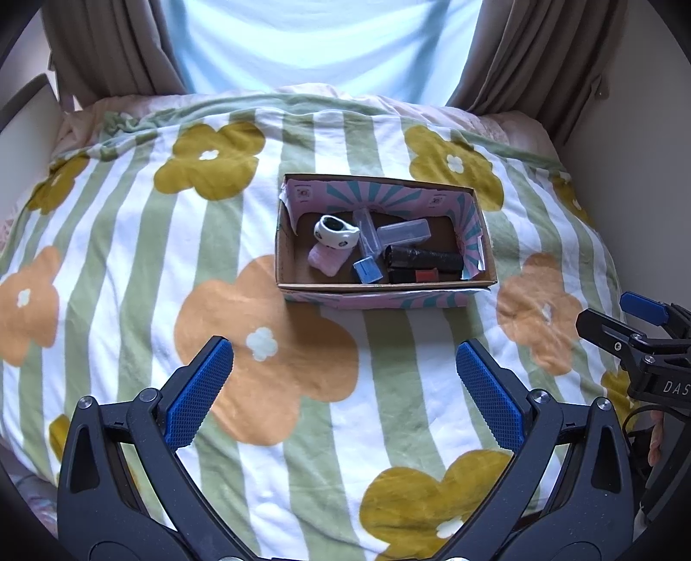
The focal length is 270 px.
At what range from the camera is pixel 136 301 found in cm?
34.1

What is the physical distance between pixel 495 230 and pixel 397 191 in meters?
0.241

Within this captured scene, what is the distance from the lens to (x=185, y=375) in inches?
3.10

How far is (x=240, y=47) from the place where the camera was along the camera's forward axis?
0.652m

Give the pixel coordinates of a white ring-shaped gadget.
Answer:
(336,231)

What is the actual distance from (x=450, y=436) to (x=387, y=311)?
230 millimetres

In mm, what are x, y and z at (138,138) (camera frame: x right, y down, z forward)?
(-571, -352, 506)

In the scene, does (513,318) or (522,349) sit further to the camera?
(513,318)

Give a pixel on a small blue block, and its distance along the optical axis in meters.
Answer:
(369, 270), 0.411 meters

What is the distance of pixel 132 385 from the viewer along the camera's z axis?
0.914 feet

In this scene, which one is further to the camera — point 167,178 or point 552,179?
point 552,179

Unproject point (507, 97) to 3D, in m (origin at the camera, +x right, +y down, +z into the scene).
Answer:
(0.591, -0.612, 0.695)

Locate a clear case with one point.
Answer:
(404, 231)

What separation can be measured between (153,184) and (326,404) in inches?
21.21

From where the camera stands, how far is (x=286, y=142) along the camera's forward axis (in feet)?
1.810

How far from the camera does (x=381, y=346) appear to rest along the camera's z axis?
0.391 metres

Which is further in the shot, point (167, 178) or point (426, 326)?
point (167, 178)

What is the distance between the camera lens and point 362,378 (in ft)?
1.198

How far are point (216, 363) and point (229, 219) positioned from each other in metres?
0.400

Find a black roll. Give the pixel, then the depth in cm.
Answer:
[426, 258], 42.4 cm

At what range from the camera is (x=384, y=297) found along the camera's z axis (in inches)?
15.31
